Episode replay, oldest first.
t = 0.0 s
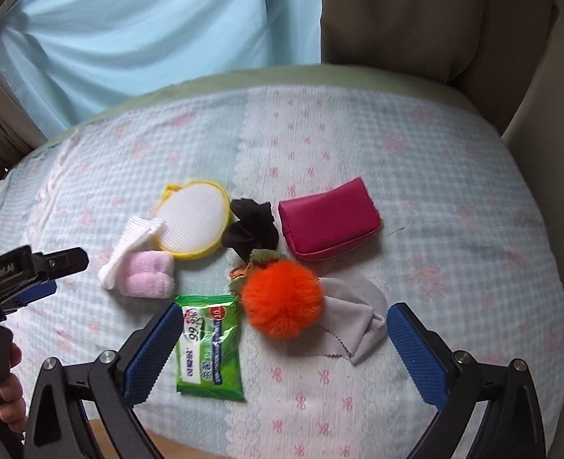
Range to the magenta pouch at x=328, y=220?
Roughly 233 mm.
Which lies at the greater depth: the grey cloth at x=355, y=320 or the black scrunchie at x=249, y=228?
The black scrunchie.
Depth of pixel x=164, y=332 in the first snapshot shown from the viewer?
Roughly 91 mm.
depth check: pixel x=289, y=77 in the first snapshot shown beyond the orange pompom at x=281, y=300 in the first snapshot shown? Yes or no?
Yes.
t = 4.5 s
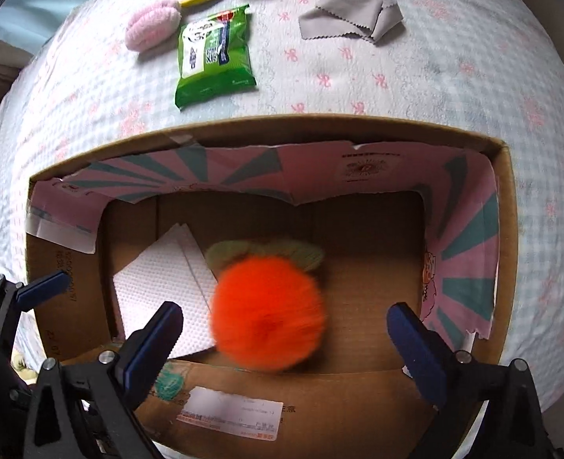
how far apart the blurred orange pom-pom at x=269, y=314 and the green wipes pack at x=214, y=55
Roughly 200 mm.
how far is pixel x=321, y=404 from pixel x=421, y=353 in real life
Roughly 85 mm.
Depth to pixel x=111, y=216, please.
Roughly 192 mm.
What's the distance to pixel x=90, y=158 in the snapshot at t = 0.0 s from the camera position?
Roughly 381 mm.
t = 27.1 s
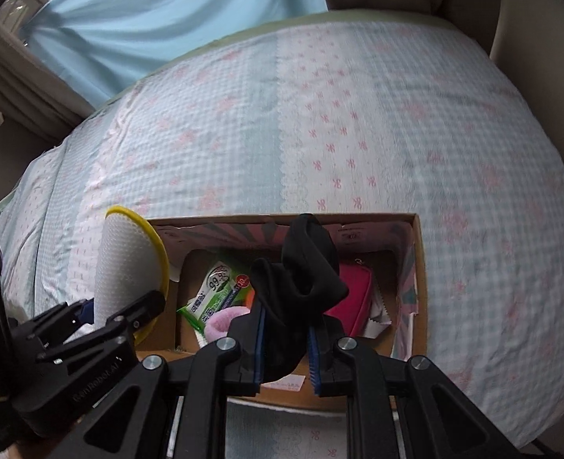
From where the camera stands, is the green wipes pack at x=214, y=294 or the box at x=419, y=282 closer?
The box.
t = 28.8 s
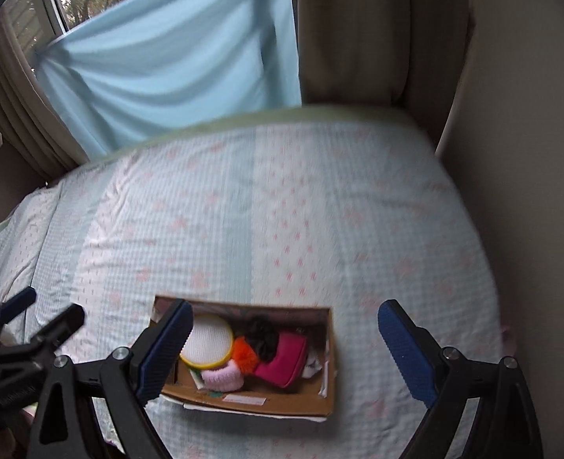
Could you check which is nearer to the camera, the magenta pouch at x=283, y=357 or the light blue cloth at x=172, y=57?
The magenta pouch.
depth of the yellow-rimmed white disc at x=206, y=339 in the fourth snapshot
Roughly 371 mm.
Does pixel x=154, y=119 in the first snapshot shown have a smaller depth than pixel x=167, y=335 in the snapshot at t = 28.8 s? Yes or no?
No.
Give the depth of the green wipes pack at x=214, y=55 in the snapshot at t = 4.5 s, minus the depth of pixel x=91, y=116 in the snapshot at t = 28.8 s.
-672 mm.
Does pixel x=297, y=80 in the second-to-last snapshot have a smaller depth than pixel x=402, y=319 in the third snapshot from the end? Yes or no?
No.
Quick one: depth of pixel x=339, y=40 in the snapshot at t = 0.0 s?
Roughly 413 mm.
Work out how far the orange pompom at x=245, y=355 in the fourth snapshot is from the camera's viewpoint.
Roughly 348 mm.
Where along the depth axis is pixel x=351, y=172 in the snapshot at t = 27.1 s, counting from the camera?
Roughly 308 mm.
